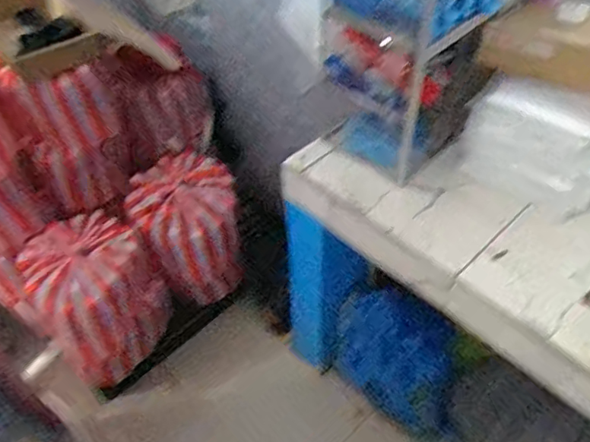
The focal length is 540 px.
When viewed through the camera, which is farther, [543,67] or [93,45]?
[93,45]

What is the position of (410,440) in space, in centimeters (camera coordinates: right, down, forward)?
(33.9, 64.8, 160.4)

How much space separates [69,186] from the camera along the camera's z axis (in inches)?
60.70

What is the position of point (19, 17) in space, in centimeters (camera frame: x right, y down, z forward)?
(-68.3, -50.4, 135.5)

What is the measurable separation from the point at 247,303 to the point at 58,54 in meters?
0.91

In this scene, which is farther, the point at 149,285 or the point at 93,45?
the point at 149,285

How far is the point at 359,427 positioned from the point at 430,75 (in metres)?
1.06

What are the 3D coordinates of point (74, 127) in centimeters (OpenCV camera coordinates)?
(-57.7, -24.4, 143.2)

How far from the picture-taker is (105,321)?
5.055 ft

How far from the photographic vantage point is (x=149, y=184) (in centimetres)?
159.2

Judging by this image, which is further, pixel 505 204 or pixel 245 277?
pixel 245 277

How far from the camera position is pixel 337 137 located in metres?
1.22

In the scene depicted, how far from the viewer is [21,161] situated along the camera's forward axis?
4.625ft

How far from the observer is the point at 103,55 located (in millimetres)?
1395

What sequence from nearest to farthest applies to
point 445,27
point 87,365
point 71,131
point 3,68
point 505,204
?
point 445,27 → point 505,204 → point 3,68 → point 71,131 → point 87,365

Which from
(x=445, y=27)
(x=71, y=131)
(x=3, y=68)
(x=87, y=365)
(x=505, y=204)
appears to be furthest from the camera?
(x=87, y=365)

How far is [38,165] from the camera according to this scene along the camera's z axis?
1.44m

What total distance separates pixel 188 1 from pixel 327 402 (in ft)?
4.35

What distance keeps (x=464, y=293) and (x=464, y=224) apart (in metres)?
0.14

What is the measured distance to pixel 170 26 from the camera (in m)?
1.72

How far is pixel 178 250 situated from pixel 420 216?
72.0cm

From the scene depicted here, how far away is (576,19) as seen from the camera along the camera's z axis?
3.183 feet

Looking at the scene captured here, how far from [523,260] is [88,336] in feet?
3.85
